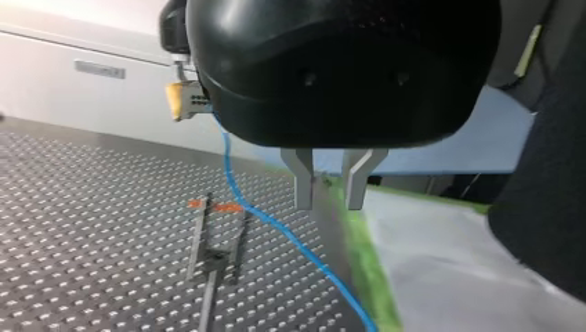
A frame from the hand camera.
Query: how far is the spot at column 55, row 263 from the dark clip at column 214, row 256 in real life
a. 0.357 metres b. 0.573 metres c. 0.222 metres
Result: c
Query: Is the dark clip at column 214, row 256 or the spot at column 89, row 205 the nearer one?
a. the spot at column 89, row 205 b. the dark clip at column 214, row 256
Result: b
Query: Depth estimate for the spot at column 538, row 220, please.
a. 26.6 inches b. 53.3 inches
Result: a
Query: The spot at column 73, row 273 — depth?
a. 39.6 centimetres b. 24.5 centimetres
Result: a
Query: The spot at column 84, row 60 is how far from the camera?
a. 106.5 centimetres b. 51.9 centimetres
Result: a
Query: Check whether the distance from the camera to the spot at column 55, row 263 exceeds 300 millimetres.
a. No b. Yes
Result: b
